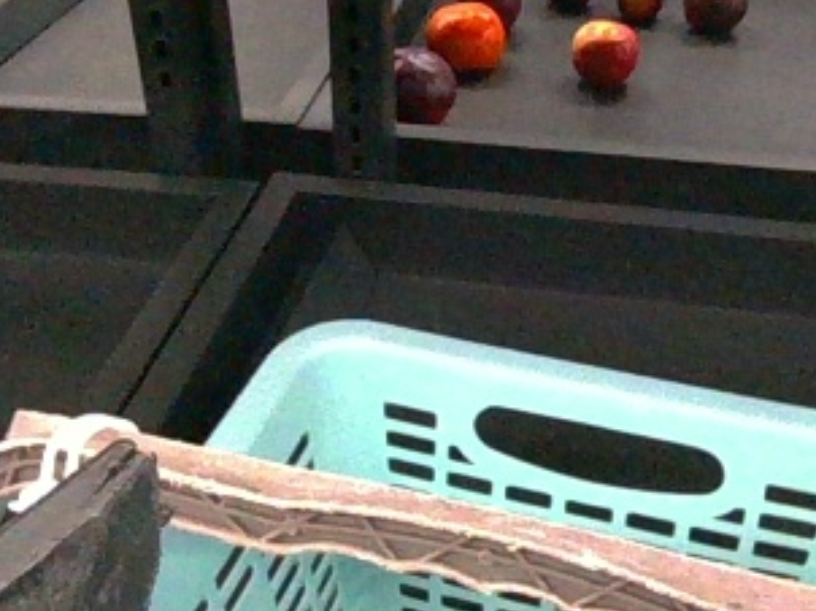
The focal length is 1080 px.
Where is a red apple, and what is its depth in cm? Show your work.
Pixel: (606, 47)
Edge pixels: (606, 20), (606, 90)
Apparent size = 90 - 20 = 70 px
Actual size ≈ 8.0 cm
Distance from the camera = focal length · actual size / apparent size = 1080 · 8.0 / 70 = 123.4 cm
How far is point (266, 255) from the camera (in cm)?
78.0
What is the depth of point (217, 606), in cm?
40.0
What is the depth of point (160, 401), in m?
0.637
